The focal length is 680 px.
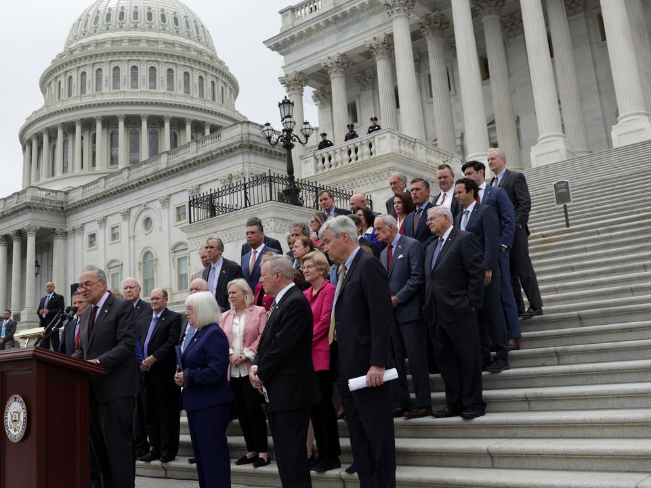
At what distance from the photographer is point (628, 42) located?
81.1 ft

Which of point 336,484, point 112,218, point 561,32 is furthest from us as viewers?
point 112,218

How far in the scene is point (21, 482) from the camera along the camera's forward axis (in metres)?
5.97

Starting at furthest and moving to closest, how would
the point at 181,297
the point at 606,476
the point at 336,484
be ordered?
the point at 181,297
the point at 336,484
the point at 606,476

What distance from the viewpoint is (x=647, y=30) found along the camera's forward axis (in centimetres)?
3016

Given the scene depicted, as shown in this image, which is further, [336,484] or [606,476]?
[336,484]

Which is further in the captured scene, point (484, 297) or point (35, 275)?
point (35, 275)

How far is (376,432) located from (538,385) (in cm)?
292

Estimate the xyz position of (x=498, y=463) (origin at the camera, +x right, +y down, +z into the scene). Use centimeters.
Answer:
(159, 202, 646)

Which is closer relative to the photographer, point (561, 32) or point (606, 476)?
point (606, 476)

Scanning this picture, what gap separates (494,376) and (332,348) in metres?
2.17

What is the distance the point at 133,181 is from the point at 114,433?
51.1 meters

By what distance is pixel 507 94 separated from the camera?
32.3 metres

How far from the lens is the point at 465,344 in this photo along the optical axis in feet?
23.9

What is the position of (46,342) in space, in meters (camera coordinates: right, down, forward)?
(-5.43, 1.91, 13.18)

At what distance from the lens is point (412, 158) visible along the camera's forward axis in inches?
926

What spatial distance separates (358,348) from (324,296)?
1.23 meters

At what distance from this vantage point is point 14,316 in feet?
199

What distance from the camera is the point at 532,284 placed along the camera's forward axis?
31.0 ft

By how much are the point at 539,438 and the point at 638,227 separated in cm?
785

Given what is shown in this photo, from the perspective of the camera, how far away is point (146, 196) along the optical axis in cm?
5439

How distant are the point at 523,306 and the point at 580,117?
22471mm

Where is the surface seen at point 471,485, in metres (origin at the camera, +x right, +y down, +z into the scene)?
(1.25, 2.08, 6.05)
